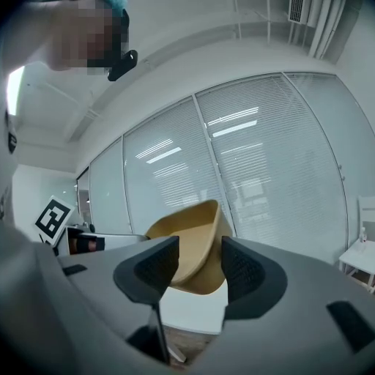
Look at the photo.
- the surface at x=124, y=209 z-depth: 127.7 centimetres
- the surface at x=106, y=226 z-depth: 144.4 centimetres
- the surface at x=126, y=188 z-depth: 129.1 centimetres
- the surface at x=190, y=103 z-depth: 103.0 centimetres
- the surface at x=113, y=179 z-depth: 140.5 centimetres
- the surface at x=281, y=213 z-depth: 64.9 centimetres
